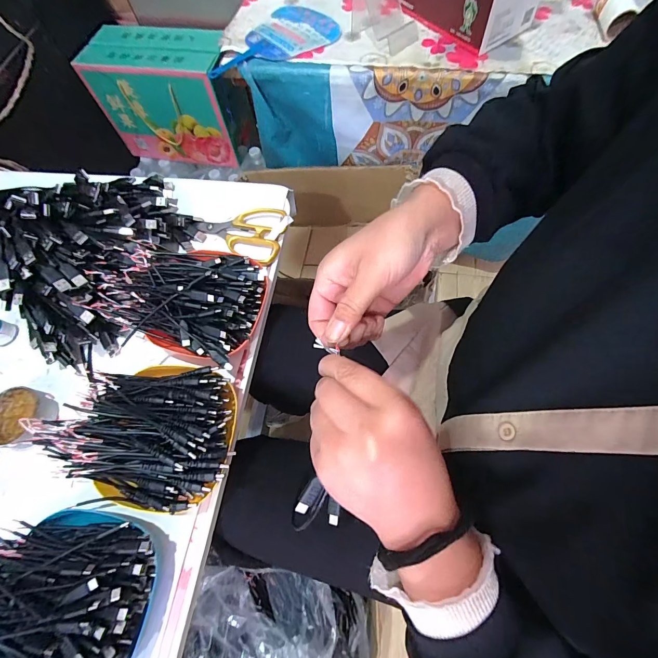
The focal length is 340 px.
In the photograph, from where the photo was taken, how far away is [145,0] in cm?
76.7

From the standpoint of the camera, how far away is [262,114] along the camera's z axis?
677mm

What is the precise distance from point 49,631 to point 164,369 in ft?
0.724

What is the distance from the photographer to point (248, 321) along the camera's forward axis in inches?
14.99

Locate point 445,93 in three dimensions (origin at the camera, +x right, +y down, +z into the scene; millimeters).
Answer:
(201, -406, 581)

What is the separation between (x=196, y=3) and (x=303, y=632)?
47.51 inches

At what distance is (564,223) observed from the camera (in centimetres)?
23.1

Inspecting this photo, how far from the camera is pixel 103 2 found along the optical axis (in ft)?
2.569

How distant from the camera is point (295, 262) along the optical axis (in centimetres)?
86.3

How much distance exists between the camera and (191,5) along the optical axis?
2.511 ft

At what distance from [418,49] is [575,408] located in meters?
0.652

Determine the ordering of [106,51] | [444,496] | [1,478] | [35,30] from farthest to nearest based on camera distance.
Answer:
[106,51], [35,30], [1,478], [444,496]

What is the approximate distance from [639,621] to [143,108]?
1.089 metres

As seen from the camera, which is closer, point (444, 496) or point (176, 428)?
point (444, 496)

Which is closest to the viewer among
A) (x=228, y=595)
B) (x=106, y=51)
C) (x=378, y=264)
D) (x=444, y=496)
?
(x=444, y=496)

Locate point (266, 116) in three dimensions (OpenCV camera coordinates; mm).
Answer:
(-125, -428, 681)

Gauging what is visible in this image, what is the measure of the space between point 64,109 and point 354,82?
689 mm

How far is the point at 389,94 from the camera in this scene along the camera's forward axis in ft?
1.957

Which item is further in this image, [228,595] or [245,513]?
[228,595]

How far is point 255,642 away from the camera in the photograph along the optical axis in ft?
1.581

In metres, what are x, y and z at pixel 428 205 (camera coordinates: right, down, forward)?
(0.076, -0.094, 0.256)

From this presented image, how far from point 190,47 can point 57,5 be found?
0.264 metres

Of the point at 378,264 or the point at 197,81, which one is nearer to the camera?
the point at 378,264
